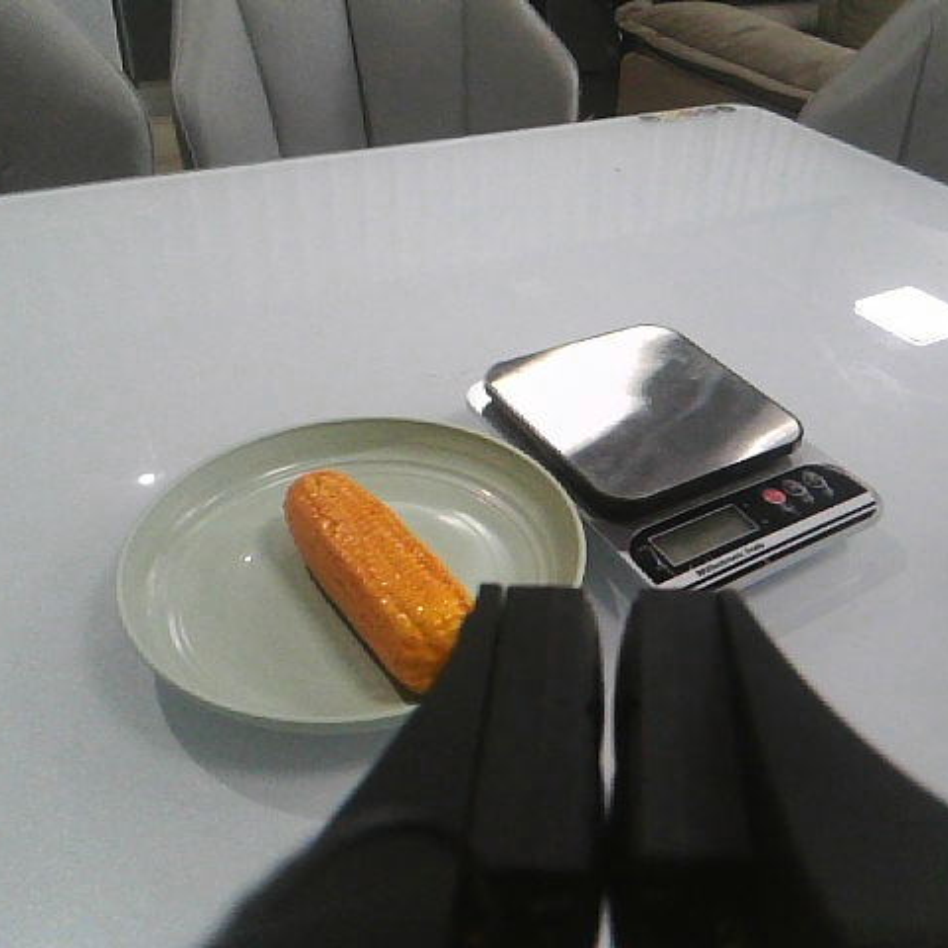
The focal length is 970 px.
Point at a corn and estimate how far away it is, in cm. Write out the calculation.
Pixel: (397, 593)
Endpoints: (336, 606), (418, 537)
Apparent size = √((418 − 336)² + (606 − 537)²) = 107 px
Real size ≈ 4.3 cm
Depth = focal length × real size / apparent size = 970 × 4.3 / 107 = 39.0 cm
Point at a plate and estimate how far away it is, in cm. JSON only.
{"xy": [222, 607], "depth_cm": 41.9}
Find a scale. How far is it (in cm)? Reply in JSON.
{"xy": [686, 469], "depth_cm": 48.4}
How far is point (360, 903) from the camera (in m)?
0.063
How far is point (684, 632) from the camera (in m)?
0.103
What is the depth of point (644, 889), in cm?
7.5
